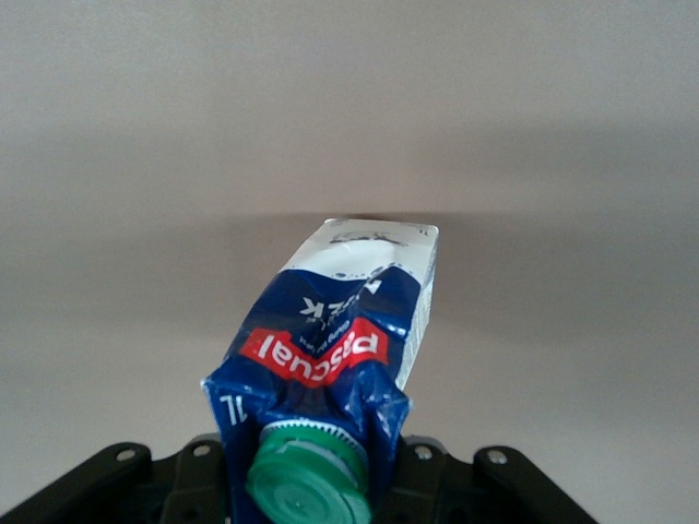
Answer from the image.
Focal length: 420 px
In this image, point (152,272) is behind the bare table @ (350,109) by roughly 6.1 cm.
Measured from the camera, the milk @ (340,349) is 12.6 cm away.
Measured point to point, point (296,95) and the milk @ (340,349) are 20.7 cm apart.
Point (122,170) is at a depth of 30.7 cm.
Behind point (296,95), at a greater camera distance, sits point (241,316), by 7.6 cm.
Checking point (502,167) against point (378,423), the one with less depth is point (378,423).
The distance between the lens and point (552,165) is 28.7 cm.
